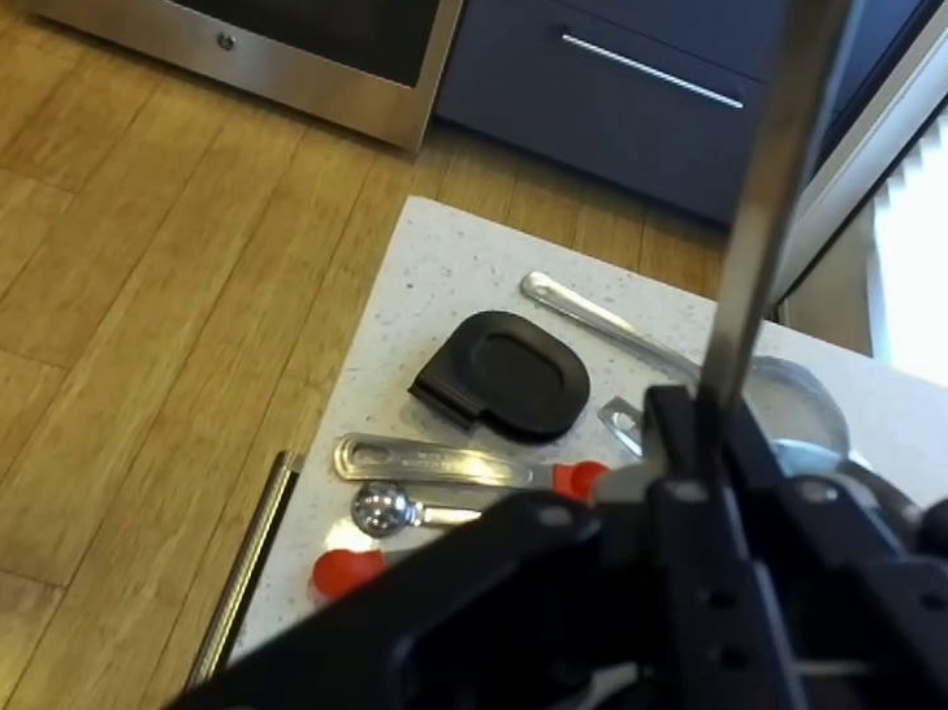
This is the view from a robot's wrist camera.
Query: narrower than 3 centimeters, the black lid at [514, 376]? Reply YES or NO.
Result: NO.
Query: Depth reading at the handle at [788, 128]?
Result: 11.9 centimeters.
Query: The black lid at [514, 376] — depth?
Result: 39.9 centimeters.
